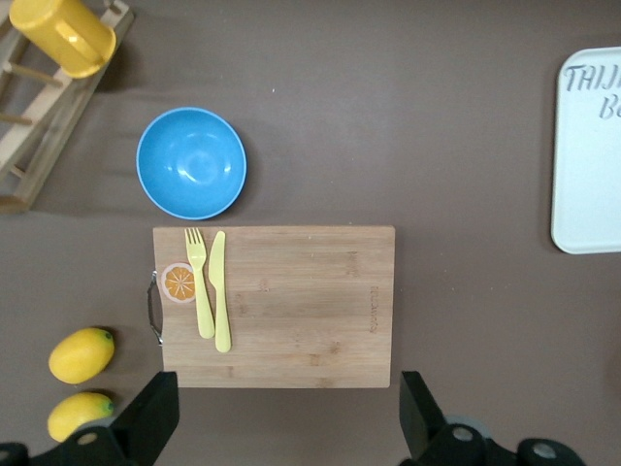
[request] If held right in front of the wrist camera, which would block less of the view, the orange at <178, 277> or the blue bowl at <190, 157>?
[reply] the orange
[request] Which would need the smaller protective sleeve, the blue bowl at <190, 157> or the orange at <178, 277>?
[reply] the orange
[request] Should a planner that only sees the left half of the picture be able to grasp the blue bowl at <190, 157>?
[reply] yes
